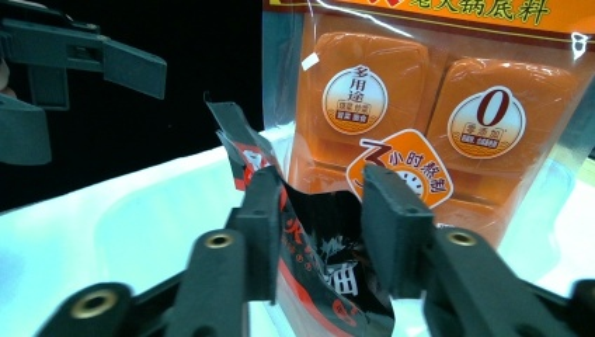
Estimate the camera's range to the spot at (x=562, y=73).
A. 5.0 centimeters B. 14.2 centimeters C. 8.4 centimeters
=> B
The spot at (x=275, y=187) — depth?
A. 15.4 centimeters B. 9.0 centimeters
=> B
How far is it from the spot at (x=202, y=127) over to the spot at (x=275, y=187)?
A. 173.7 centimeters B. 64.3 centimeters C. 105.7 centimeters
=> C
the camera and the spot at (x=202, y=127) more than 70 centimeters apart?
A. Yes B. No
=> A
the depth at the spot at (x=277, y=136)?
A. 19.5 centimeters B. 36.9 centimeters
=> A
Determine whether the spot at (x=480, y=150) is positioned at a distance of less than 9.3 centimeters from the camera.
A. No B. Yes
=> A
